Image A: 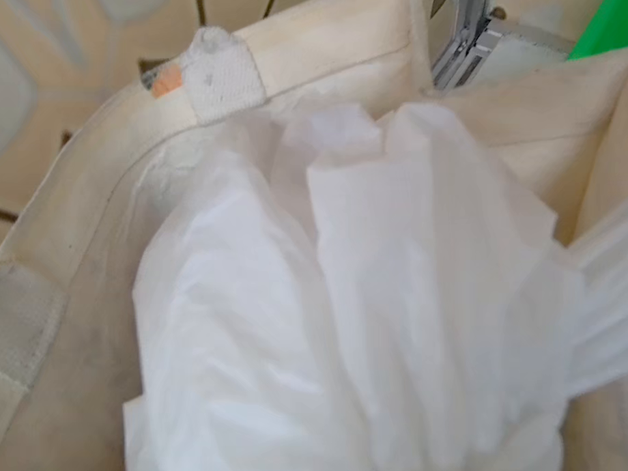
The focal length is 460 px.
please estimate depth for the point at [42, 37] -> Approx. 20.5 cm.
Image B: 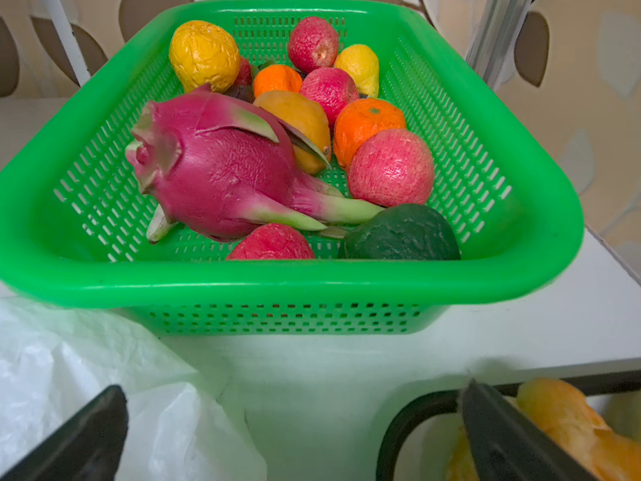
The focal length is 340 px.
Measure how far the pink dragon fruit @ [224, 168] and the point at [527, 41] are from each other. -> Approx. 43.6 cm.
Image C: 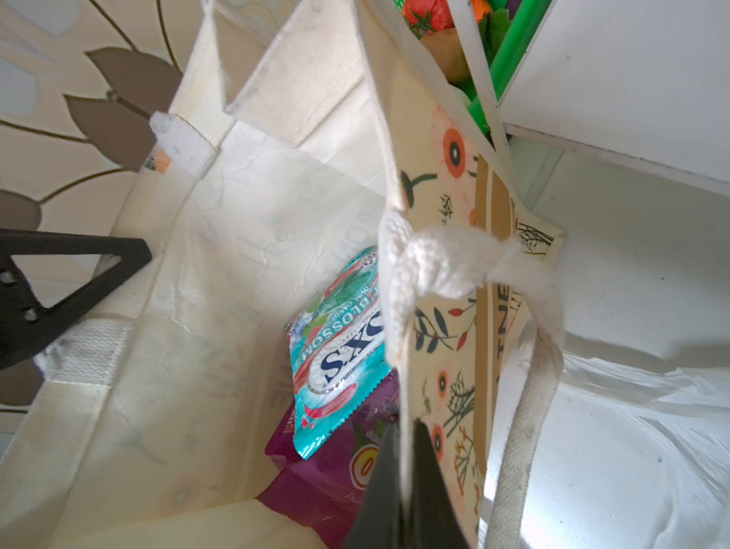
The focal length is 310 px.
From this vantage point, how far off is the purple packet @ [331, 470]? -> Approx. 22.1 cm.
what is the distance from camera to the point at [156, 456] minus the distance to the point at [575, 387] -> Approx. -3.5 cm.
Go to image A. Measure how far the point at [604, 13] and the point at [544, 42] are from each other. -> Approx. 12.7 cm.
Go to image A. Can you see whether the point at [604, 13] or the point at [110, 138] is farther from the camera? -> The point at [604, 13].
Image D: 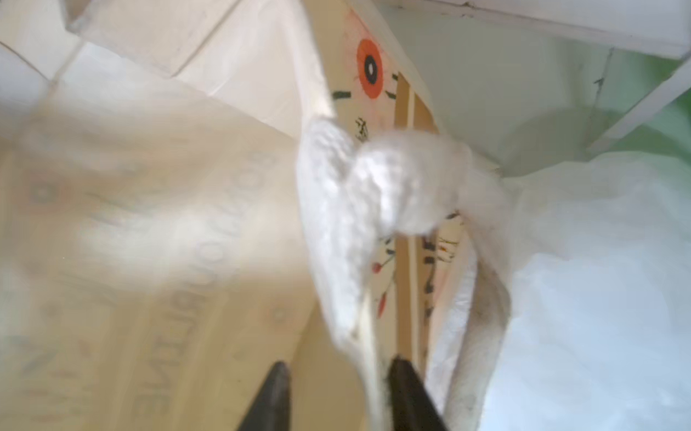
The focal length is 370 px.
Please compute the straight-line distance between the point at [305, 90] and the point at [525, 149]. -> Approx. 30.2 cm.
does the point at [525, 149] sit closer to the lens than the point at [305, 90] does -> No.
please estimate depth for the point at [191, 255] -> Approx. 21.8 cm.
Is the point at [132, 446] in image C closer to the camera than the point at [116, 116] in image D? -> No.
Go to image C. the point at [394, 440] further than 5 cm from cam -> Yes.
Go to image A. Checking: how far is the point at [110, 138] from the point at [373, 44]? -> Approx. 12.6 cm.
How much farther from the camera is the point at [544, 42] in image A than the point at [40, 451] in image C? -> 35.0 cm.
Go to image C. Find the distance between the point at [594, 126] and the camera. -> Approx. 15.8 cm.
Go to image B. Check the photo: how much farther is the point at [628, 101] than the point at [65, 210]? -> Approx. 15.5 cm.
